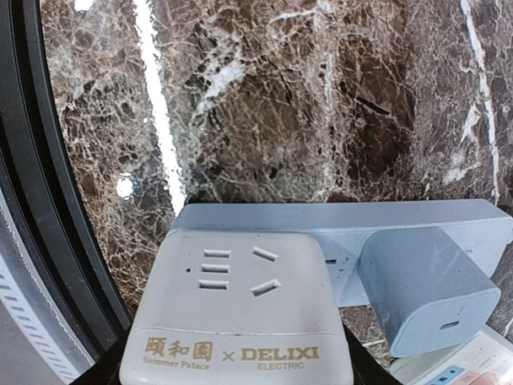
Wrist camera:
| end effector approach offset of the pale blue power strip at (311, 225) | 26 millimetres |
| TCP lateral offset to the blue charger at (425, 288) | right 55 millimetres |
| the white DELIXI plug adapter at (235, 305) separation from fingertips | 30 millimetres |
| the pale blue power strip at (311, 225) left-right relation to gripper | right |
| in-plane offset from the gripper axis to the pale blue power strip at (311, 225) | right 28 millimetres, up 28 millimetres |
